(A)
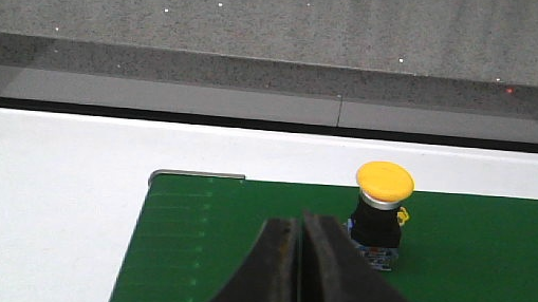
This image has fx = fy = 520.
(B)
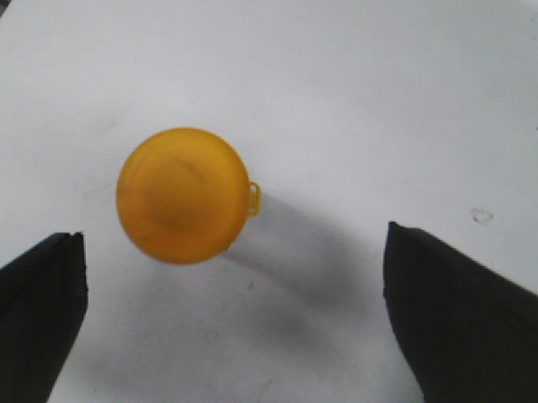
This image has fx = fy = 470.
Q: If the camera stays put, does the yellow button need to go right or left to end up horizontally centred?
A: right
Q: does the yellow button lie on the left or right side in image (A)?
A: right
